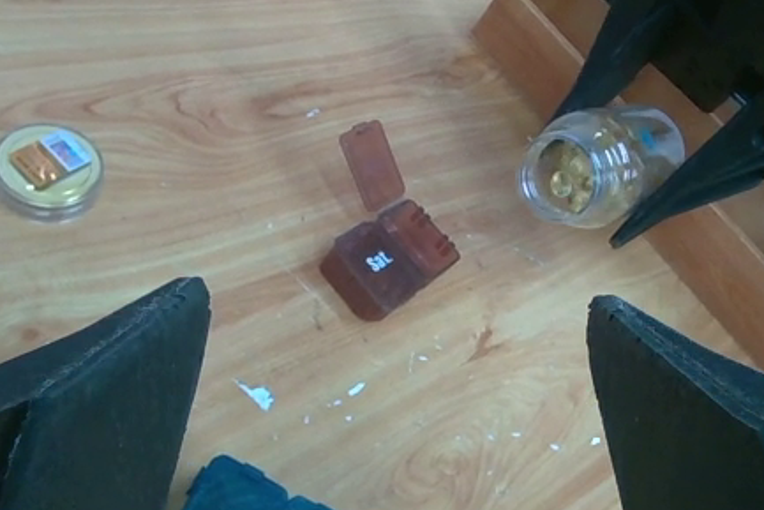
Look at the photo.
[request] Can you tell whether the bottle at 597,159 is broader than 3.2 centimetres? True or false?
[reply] true
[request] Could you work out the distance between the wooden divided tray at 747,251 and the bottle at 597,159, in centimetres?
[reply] roughly 18.8 centimetres
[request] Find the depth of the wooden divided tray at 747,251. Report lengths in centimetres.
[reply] roughly 39.9 centimetres
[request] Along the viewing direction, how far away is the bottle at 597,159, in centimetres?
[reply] roughly 26.6 centimetres
